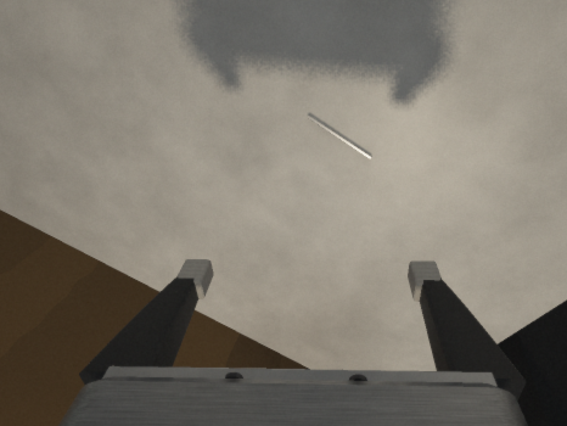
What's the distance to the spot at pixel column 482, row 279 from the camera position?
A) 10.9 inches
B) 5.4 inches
A
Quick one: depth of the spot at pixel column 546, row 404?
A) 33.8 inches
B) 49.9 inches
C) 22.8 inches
B
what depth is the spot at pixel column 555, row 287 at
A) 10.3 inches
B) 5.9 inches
A
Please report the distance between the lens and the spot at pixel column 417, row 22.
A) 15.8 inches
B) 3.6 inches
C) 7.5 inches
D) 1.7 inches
C
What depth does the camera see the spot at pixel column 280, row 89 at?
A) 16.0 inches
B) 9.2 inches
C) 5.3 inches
B
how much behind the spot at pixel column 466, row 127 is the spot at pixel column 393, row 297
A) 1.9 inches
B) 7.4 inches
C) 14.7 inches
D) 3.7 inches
D
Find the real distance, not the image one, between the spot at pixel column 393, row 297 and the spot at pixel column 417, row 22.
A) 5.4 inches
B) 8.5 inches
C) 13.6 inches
B
